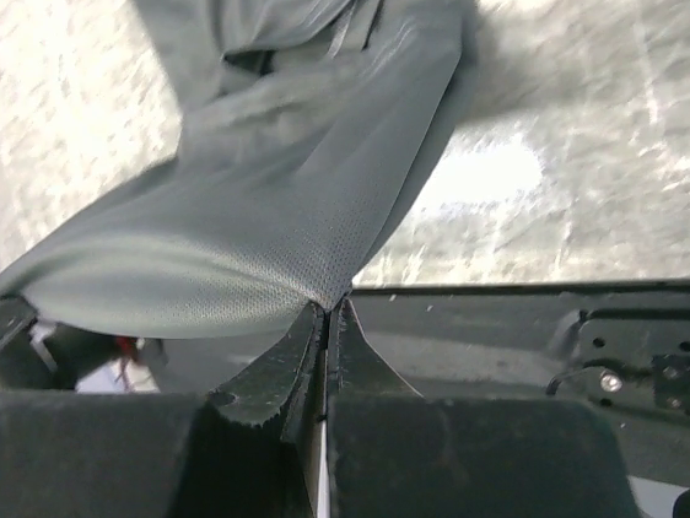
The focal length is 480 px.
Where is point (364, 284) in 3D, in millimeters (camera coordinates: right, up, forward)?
(13, -18, 345)

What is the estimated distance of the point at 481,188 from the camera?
0.272 m

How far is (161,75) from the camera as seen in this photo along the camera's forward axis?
0.361m

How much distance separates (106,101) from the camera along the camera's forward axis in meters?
0.406

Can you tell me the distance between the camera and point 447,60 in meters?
0.228

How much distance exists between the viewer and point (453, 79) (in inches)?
9.38

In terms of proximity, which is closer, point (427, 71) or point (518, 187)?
point (427, 71)

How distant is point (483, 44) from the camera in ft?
0.789

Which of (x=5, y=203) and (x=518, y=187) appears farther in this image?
(x=5, y=203)

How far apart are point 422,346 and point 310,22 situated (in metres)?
0.221

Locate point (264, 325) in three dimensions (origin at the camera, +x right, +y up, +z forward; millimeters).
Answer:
(-28, -23, 168)

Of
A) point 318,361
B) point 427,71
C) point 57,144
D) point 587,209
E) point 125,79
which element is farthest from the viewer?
point 57,144

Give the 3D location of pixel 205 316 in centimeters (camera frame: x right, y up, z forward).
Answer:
(-5.2, -2.1, 18.0)

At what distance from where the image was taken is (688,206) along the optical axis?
22.5cm

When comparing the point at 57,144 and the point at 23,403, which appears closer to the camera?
the point at 23,403

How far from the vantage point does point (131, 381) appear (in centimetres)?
60.0

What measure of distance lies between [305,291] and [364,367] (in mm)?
53

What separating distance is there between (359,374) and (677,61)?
0.695 ft

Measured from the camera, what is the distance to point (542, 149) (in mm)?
247

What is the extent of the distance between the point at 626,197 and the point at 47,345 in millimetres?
526

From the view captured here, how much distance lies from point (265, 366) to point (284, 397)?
0.70 inches

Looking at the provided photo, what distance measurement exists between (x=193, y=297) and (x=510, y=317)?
19.7cm

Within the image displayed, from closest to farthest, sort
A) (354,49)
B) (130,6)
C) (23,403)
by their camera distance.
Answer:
(23,403), (354,49), (130,6)
